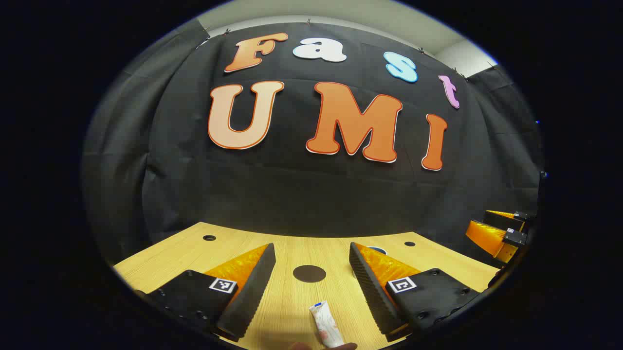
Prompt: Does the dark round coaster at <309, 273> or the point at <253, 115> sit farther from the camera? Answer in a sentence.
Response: Checking the dark round coaster at <309, 273> against the point at <253, 115>, the farther from the camera turns out to be the point at <253, 115>.

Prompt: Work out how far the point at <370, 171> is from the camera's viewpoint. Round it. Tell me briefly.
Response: The point at <370, 171> sits 56 cm from the camera.

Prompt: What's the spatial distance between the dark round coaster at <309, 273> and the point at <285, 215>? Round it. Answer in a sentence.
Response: Measured point to point, the dark round coaster at <309, 273> and the point at <285, 215> are 28 cm apart.

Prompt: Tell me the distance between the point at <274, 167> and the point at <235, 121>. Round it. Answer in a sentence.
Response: The actual distance between the point at <274, 167> and the point at <235, 121> is close to 25 cm.

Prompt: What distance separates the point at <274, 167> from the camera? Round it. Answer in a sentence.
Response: The point at <274, 167> has a depth from the camera of 54 cm.

